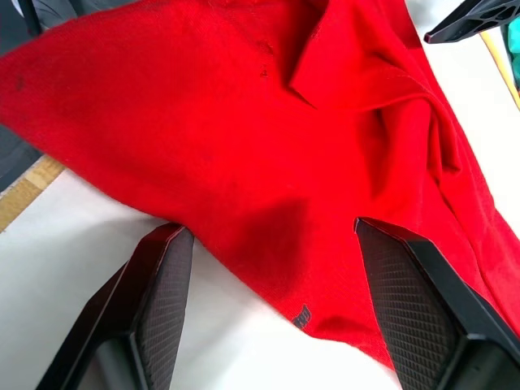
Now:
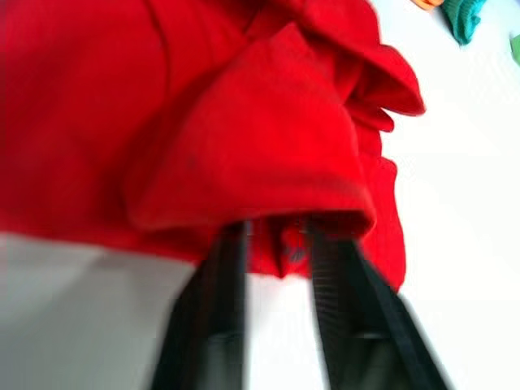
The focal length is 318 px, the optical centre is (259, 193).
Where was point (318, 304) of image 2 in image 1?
on the gripper
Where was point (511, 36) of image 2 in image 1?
out of view
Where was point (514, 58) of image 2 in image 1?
out of view
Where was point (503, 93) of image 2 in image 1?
out of view
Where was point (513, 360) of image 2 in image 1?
out of view
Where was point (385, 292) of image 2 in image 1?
on the gripper
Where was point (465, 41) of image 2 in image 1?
out of view
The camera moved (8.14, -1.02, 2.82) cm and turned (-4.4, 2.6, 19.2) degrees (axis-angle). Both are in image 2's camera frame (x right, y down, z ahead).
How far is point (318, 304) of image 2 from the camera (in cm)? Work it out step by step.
Same point in image 1: it moves with the camera, so can't triangulate
Estimated depth ~ 7.9 cm
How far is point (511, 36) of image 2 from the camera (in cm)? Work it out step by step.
Same point in image 1: out of view, so can't triangulate
Estimated depth ~ 50.8 cm
